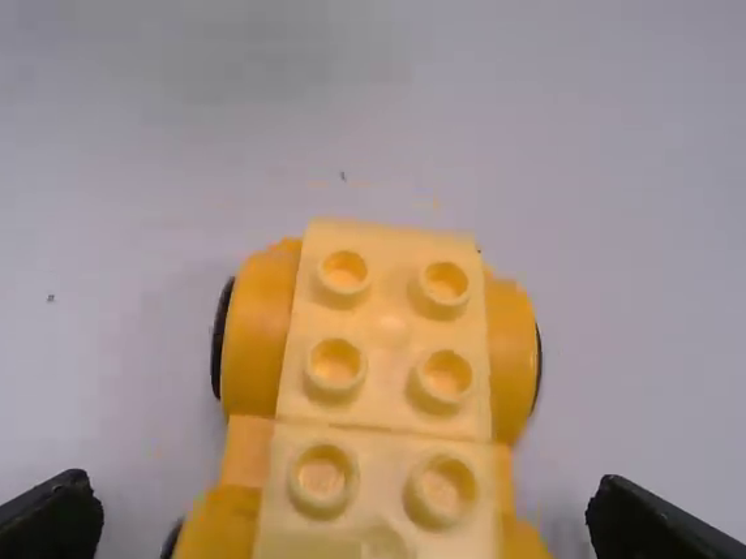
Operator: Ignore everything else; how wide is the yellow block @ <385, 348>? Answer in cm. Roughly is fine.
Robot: 3
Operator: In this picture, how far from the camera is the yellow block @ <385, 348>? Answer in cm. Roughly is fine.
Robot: 8
